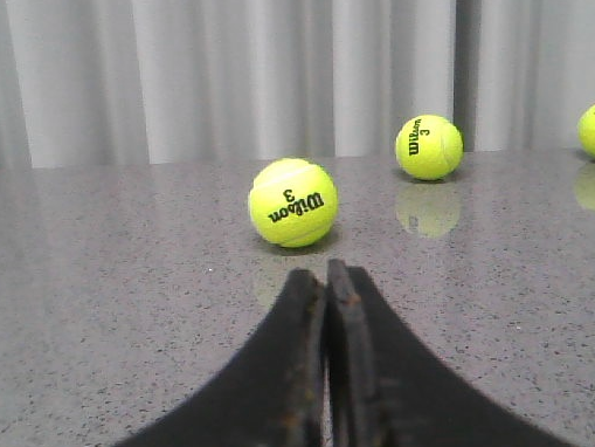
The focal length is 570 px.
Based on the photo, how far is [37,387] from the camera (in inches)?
11.95

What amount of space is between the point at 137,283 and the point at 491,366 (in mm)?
239

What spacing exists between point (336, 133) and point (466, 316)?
0.416 meters

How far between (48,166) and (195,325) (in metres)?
0.470

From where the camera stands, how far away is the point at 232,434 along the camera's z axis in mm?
64

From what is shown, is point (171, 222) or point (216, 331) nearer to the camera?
point (216, 331)

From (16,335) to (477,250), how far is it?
0.309 meters

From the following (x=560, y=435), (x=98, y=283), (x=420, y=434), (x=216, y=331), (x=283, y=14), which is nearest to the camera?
(x=420, y=434)

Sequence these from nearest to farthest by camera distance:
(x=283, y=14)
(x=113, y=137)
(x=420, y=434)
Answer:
(x=420, y=434) → (x=283, y=14) → (x=113, y=137)

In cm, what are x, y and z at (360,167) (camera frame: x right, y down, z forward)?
(7.3, -6.5, 66.1)

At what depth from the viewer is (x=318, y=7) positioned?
67.8cm

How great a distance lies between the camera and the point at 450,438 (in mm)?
63

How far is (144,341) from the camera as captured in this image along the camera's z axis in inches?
13.25

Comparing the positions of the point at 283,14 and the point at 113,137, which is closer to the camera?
the point at 283,14

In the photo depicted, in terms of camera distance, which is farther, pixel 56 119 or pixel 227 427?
pixel 56 119

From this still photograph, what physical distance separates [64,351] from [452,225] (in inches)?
11.89

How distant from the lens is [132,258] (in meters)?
0.449

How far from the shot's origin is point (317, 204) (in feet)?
1.373

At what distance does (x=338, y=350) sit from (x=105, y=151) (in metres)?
0.702

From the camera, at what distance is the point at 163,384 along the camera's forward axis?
298 mm

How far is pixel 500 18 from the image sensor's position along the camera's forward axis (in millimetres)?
648

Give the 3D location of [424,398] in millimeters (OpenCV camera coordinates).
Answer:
(16, 21, 72)

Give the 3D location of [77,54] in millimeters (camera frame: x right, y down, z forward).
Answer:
(-265, -204, 695)
